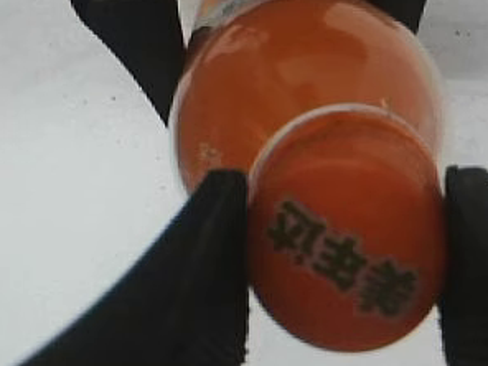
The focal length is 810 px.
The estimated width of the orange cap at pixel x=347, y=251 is 27 millimetres.
